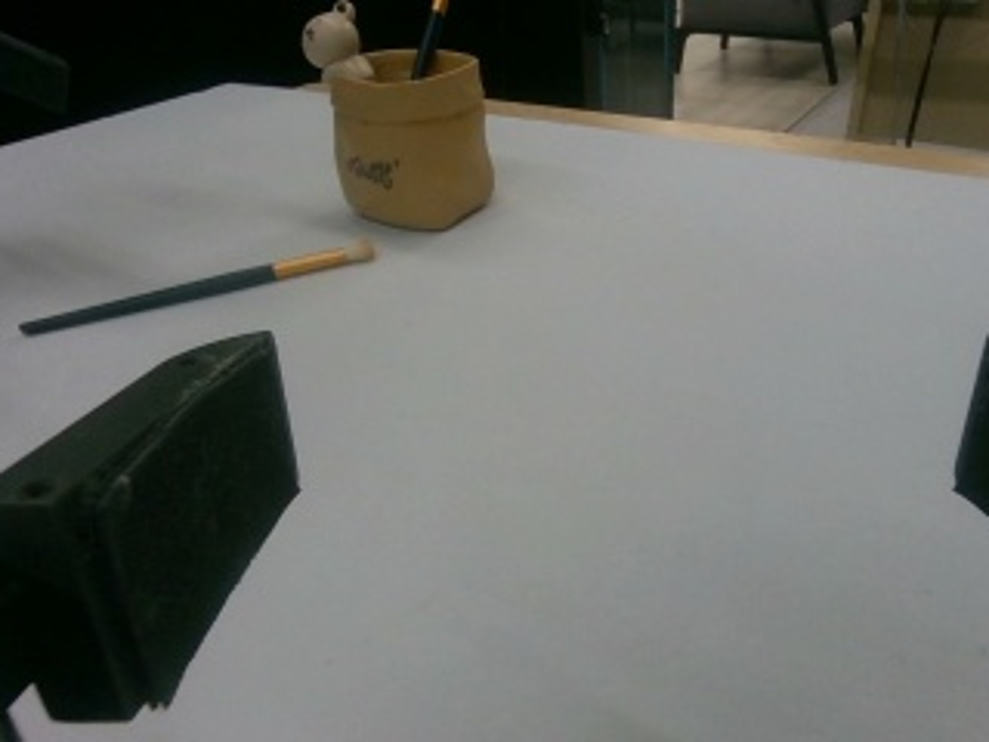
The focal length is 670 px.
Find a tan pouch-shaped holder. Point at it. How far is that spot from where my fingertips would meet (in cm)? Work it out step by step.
Where the fingertips would meet: at (630, 409), depth ≈ 11.2 cm
Tan pouch-shaped holder: at (409, 140), depth ≈ 32.9 cm
Ahead = object depth - fingertip depth = 32.9 - 11.2 = 21.7 cm
Right of the fingertips ≈ -9.1 cm
Down from the fingertips ≈ -11.9 cm
Total distance = sqrt(ahead^2 + right^2 + down^2) = sqrt(21.7^2 + (-9.1)^2 + (-11.9)^2) = 26.4 cm
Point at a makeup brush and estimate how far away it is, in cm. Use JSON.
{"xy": [193, 289], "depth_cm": 31.3}
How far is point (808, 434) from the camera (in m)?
0.213
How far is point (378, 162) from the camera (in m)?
0.340
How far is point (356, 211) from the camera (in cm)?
37.6
